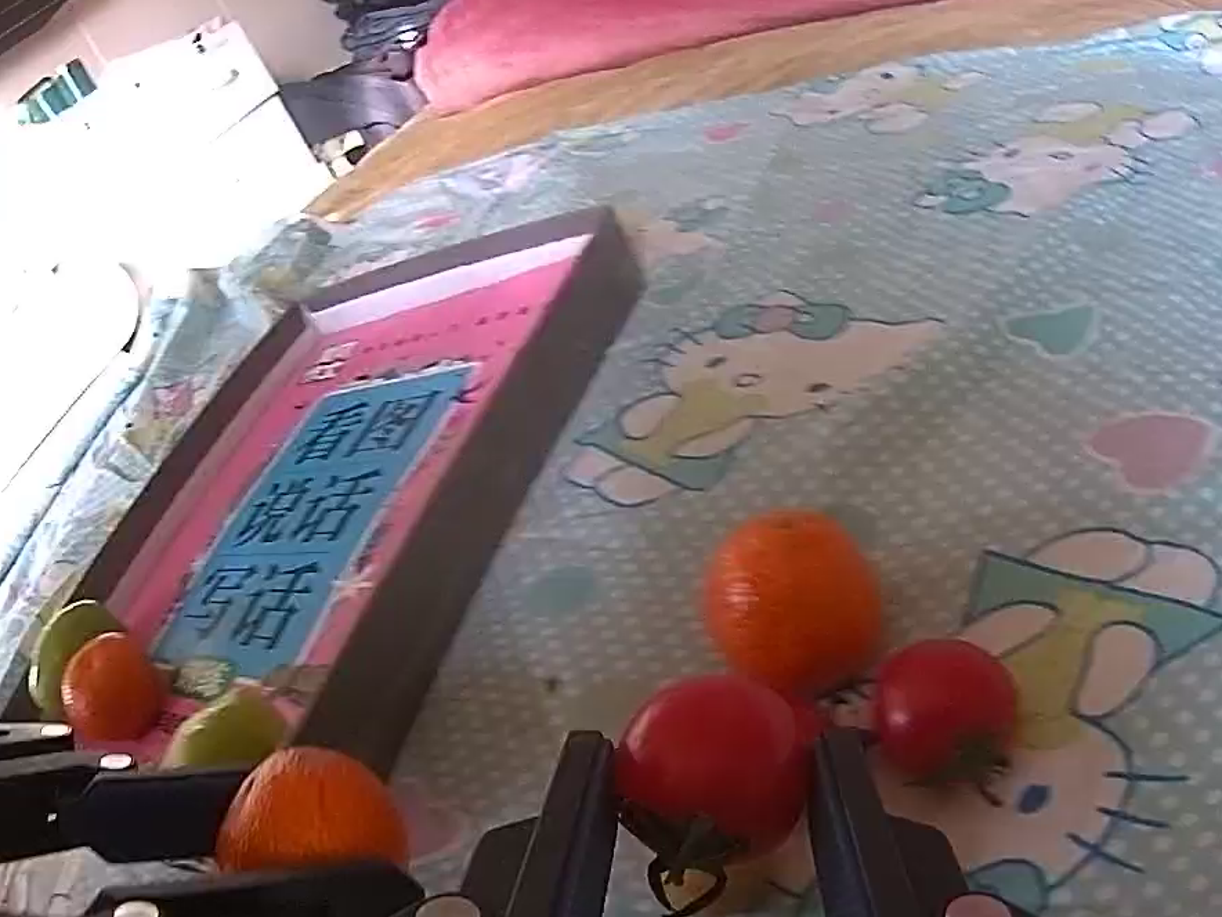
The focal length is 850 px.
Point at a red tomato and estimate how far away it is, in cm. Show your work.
Location: (944, 701)
Edges: (872, 709), (1016, 709)
Size in pixels = 1016 - 872 = 144 px
Physical size ≈ 3.0 cm
Distance from the camera = focal length · physical size / size in pixels = 850 · 3.0 / 144 = 17.7 cm
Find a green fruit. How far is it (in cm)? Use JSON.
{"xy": [85, 620], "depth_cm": 28.4}
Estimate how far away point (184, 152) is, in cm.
123.0
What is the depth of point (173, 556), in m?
0.354
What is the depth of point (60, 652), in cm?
27.2
